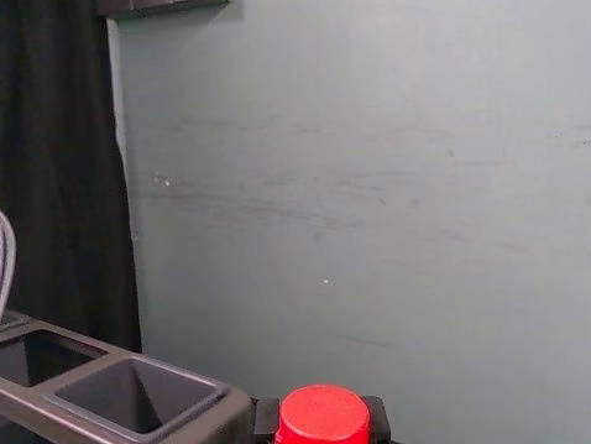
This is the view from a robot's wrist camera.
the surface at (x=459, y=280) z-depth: 67.0 cm
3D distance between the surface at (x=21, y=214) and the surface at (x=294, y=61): 54.2 cm
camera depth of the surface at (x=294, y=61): 72.7 cm
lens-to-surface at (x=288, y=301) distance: 81.4 cm
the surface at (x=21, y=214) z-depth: 84.1 cm
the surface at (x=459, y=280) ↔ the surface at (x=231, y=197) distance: 38.8 cm
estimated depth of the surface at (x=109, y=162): 90.1 cm
